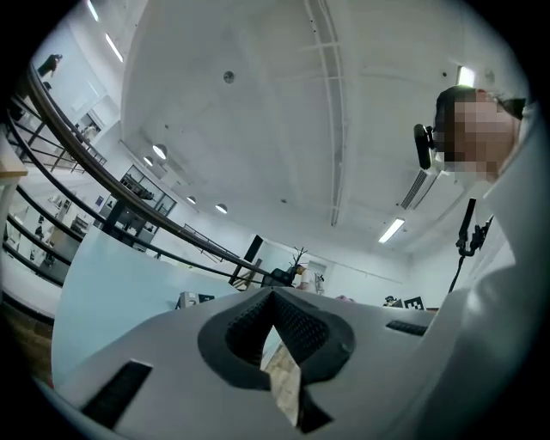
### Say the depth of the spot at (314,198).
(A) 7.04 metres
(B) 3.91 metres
B

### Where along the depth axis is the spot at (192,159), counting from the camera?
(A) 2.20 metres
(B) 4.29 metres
B

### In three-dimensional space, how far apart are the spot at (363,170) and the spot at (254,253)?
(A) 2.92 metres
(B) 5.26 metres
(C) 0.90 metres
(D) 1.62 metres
B

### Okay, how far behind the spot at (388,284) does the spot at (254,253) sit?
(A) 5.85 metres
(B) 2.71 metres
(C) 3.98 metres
B

